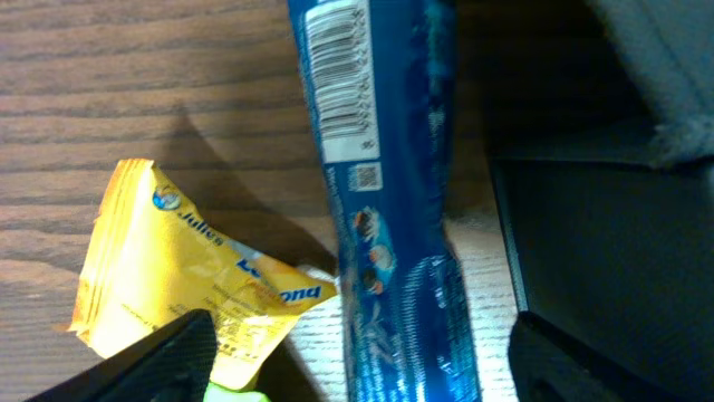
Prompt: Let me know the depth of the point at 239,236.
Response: 133 mm.

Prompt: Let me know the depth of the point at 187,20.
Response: 123 mm.

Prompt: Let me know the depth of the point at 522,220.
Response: 115 mm.

